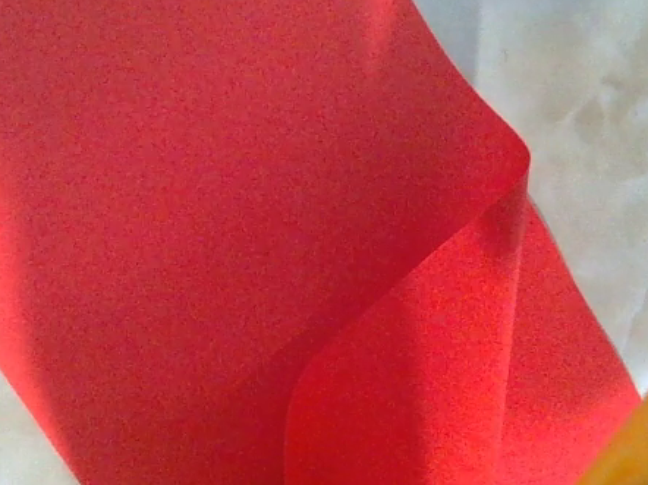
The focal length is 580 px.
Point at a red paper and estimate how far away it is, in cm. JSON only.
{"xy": [189, 186], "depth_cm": 9.5}
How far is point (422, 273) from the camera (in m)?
0.106
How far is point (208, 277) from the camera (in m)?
0.095
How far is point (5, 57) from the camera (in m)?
0.088
